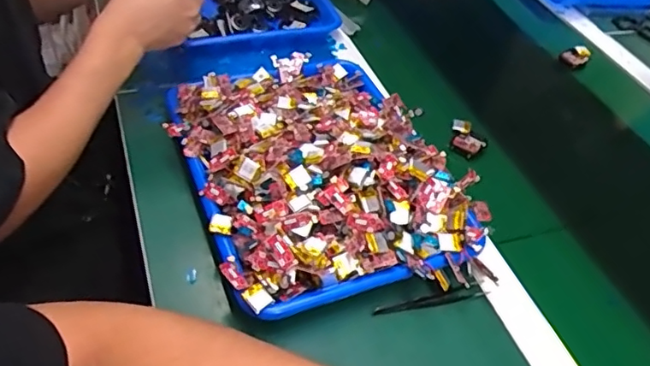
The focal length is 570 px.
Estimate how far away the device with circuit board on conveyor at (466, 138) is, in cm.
70.1
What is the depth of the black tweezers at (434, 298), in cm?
53.6
